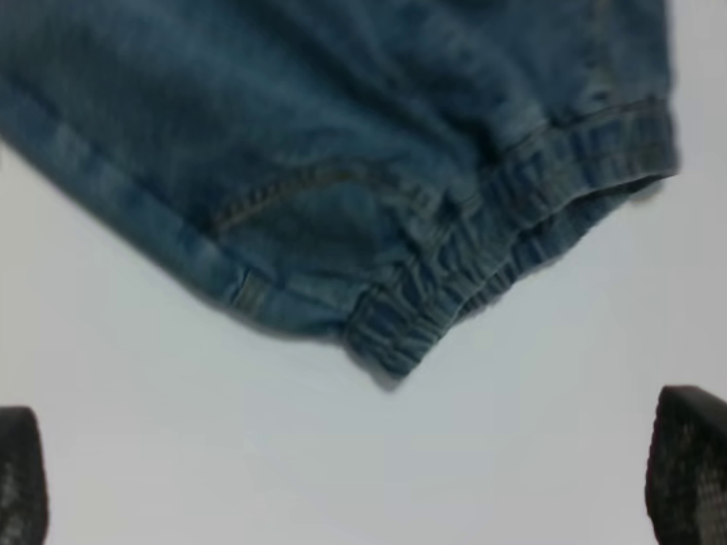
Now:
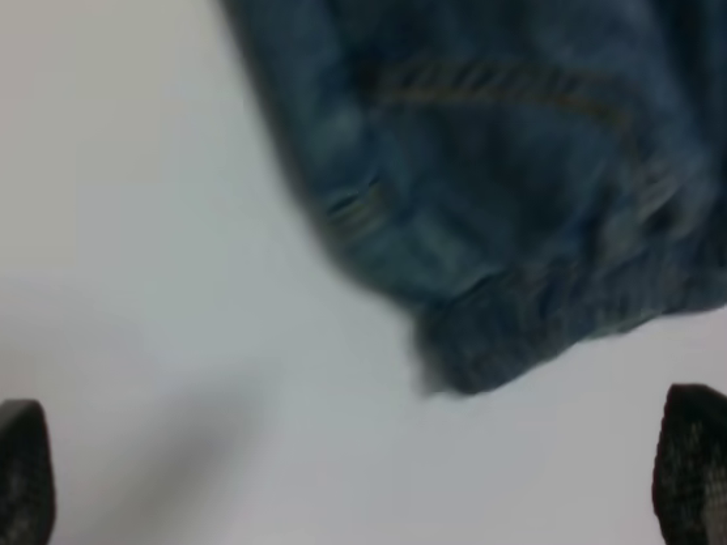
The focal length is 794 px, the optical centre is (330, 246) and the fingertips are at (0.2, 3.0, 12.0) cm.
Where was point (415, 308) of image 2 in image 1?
[330, 336]
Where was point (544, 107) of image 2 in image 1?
[309, 189]
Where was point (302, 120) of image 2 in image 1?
[182, 261]
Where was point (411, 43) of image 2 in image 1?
[216, 196]
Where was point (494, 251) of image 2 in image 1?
[354, 277]
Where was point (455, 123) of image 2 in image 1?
[271, 220]
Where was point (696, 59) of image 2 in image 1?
[404, 115]
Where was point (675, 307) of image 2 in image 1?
[527, 258]
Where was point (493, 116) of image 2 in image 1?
[286, 207]
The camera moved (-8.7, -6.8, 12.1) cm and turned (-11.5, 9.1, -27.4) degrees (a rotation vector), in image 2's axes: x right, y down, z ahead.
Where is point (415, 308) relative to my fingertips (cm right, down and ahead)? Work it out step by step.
Same point in image 1: (330, 336)
Lens distortion: small
Corrected for the turn = (330, 336) rotated by (11.5, -9.1, 27.4) degrees = (203, 142)
Parallax in x = 203 - 415 = -212 px
Pixels from centre = 203 - 330 = -127 px
Depth = (focal length * move right - pixels from centre * move ahead) / parallax = (794 * (-8.7) - (-127) * 12.1) / (-212) = (-6907.8 - (-1536.7)) / (-212) = -5371.1 / (-212) = 25.3 cm
Right of the camera = (x - centre x) * depth / focal length = (415 - 330) * 25.3 / 794 = 2.7 cm
Down from the camera = (y - centre y) * depth / focal length = (308 - 246) * 25.3 / 794 = 2.0 cm
From the fingertips = (right, down, depth) - fingertips = (2.7, 2.0, 25.3) - (0.2, 3.0, 12.0) = (2.5, -1.0, 13.3) cm
Would closing now pinch that exact spot? no
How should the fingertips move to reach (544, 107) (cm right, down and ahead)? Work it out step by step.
Same point in image 1: (309, 189)
Lens distortion: small
Corrected for the turn = (309, 189) rotated by (11.5, -9.1, 27.4) degrees = (252, -6)
Parallax in x = 252 - 544 = -292 px
Pixels from centre = 252 - 330 = -78 px
Depth = (focal length * move right - pixels from centre * move ahead) / parallax = (794 * (-8.7) - (-78) * 12.1) / (-292) = (-6907.8 - (-943.8)) / (-292) = -5964 / (-292) = 20.4 cm
Right of the camera = (x - centre x) * depth / focal length = (544 - 330) * 20.4 / 794 = 5.5 cm
Down from the camera = (y - centre y) * depth / focal length = (107 - 246) * 20.4 / 794 = -3.6 cm
From the fingertips = (right, down, depth) - fingertips = (5.5, -3.6, 20.4) - (0.2, 3.0, 12.0) = (5.3, -6.6, 8.4) cm
Would closing now pinch that exact spot? no
